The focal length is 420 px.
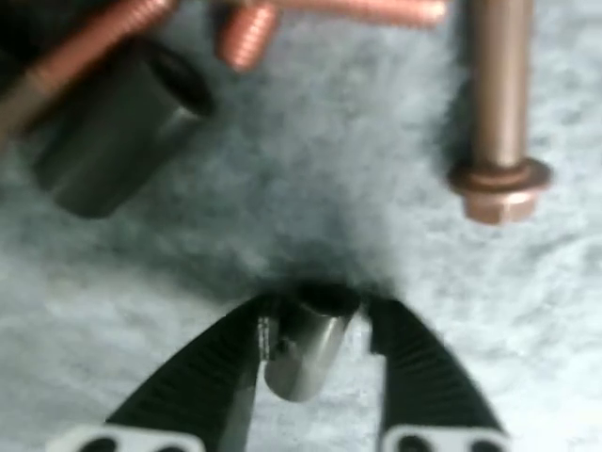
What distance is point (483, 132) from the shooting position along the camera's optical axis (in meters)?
0.08

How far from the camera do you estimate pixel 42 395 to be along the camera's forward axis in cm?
12.9

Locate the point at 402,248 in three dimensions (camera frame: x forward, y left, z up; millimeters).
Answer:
(100, -21, -5)

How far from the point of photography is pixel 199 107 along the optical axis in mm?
78

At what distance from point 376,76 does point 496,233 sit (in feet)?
0.15

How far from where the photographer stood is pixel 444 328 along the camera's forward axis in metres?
0.12

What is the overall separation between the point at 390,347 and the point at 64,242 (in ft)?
0.26

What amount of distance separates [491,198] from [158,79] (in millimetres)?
62

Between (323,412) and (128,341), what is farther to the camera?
(323,412)

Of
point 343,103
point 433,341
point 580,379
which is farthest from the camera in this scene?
point 580,379

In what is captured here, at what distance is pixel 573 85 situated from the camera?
79 millimetres

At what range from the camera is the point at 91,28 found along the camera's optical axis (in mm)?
71

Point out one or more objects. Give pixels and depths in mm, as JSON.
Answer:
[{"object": "copper bolt", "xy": [498, 104], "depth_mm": 73}, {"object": "larger black sleeve", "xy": [118, 133], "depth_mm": 75}, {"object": "dark metal sleeve", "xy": [308, 343], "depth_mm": 105}]

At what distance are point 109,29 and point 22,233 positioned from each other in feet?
0.17

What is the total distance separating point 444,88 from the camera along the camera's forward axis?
0.259ft

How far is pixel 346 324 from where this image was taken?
0.348ft

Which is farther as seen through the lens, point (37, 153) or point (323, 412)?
point (323, 412)

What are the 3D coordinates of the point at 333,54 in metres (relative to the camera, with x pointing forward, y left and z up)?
(0.075, -0.004, 0.030)
